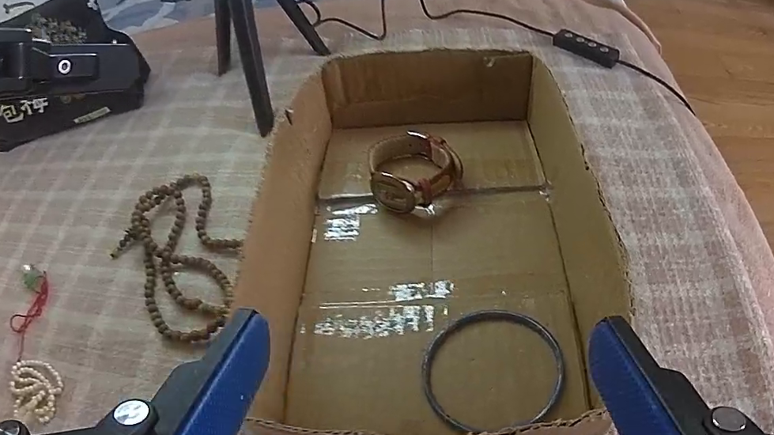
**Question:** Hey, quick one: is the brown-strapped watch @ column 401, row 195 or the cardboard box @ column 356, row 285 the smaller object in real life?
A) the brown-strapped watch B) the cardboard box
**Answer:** A) the brown-strapped watch

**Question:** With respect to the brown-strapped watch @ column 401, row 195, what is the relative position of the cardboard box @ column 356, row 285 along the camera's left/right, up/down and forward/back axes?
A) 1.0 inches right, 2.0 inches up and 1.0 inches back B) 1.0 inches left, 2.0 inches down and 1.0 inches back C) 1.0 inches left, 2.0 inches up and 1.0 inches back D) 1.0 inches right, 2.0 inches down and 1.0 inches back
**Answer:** B) 1.0 inches left, 2.0 inches down and 1.0 inches back

